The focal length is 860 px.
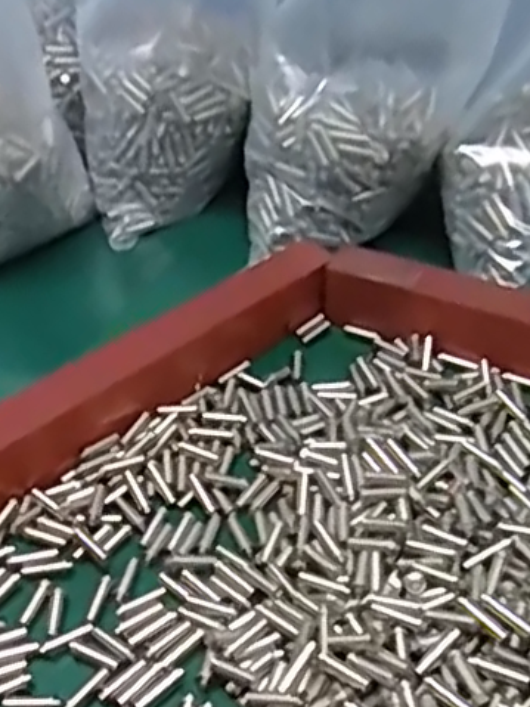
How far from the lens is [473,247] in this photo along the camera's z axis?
1.555ft

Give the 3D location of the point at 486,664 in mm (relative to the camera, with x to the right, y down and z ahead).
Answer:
(77, 109, 299)

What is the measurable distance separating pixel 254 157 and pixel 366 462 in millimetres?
224

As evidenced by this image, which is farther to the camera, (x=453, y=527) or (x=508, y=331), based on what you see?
(x=508, y=331)

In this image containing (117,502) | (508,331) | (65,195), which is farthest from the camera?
(65,195)

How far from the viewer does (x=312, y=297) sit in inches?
18.27

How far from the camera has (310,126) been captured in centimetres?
48.9

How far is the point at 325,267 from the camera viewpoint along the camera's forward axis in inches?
18.03

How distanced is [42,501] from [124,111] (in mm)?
259

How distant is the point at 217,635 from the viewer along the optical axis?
1.060 ft

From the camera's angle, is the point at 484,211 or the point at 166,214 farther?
the point at 166,214

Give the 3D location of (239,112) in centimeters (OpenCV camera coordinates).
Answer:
(-1.6, -14.8, 53.2)

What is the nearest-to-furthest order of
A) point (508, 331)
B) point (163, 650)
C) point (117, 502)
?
point (163, 650), point (117, 502), point (508, 331)

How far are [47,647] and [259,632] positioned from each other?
0.081 metres

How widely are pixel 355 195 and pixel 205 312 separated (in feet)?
0.414

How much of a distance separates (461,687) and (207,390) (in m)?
0.195

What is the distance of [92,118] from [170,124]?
0.059 metres

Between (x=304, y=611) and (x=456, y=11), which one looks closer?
(x=304, y=611)

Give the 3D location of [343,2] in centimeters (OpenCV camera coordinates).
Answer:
(4.2, -19.0, 46.9)

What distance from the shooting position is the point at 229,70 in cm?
53.5

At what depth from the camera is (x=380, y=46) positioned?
48.2cm

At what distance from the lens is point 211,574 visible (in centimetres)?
34.8

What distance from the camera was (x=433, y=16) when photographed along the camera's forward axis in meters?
0.472
